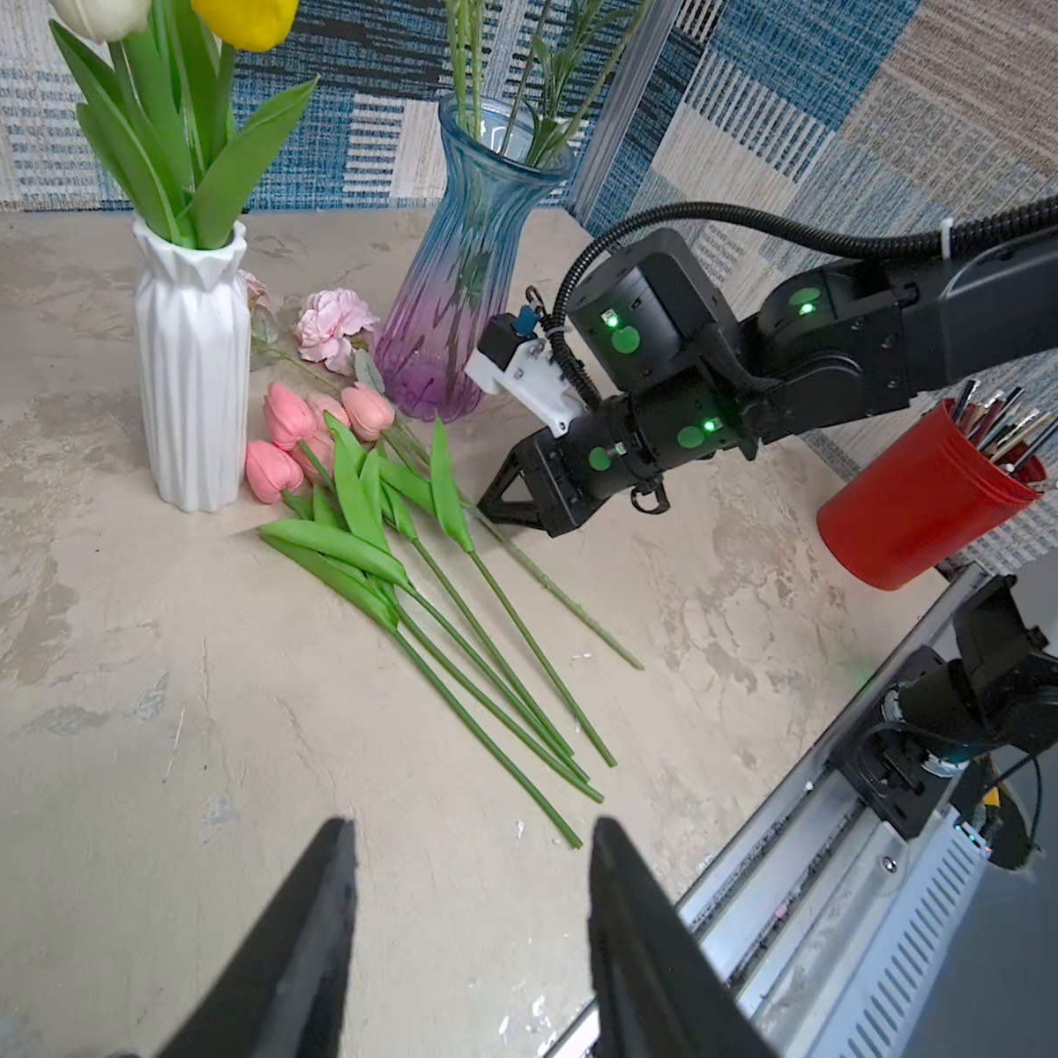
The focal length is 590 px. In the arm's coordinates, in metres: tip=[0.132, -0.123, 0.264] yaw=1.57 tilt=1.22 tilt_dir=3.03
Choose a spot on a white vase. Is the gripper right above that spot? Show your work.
White vase: pixel (190, 295)
Spot straight below the gripper: (314, 1003)
Error right in the picture ~ -0.122 m
Error up in the picture ~ 0.245 m
Picture right, in the arm's axes = (cos(yaw), sin(yaw)) = (cos(1.57), sin(1.57)) = (0.001, 1.000)
Picture up, in the arm's axes = (-sin(yaw), cos(yaw)) = (-1.000, 0.001)
Move = error right * picture right + error up * picture up = -0.122 * (0.001, 1.000) + 0.245 * (-1.000, 0.001) = (-0.245, -0.122) m
Target = tip + move = (0.132, -0.123) + (-0.245, -0.122) = (-0.113, -0.245) m
Length of the move = sqrt((-0.245)**2 + (-0.122)**2) = 0.274 m
Lined up (within 0.02 m)? 0.274 >= 0.02, so no
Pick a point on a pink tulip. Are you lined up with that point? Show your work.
Pink tulip: pixel (272, 472)
Spot straight below the gripper: (314, 1003)
Error right in the picture ~ -0.081 m
Error up in the picture ~ 0.267 m
Picture right, in the arm's axes = (cos(yaw), sin(yaw)) = (cos(1.57), sin(1.57)) = (0.001, 1.000)
Picture up, in the arm's axes = (-sin(yaw), cos(yaw)) = (-1.000, 0.001)
Move = error right * picture right + error up * picture up = -0.081 * (0.001, 1.000) + 0.267 * (-1.000, 0.001) = (-0.267, -0.081) m
Target = tip + move = (0.132, -0.123) + (-0.267, -0.081) = (-0.135, -0.204) m
Length of the move = sqrt((-0.267)**2 + (-0.081)**2) = 0.279 m
Lined up (within 0.02 m)? 0.279 >= 0.02, so no
